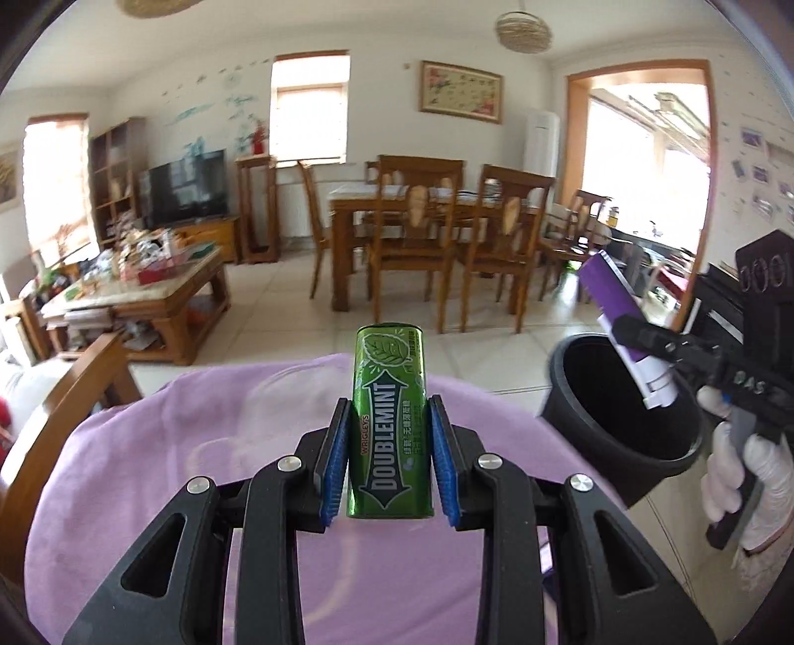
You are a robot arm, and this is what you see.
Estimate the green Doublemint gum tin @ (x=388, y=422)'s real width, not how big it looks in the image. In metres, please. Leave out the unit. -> 0.027
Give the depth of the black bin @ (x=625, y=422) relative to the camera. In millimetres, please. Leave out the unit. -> 440
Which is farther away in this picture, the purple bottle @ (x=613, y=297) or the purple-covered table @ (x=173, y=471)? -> purple-covered table
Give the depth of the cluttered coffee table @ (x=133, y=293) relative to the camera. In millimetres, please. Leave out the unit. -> 1258
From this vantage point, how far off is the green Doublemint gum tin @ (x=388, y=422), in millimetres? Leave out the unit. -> 109
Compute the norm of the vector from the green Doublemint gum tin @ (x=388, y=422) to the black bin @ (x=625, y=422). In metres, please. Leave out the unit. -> 0.576
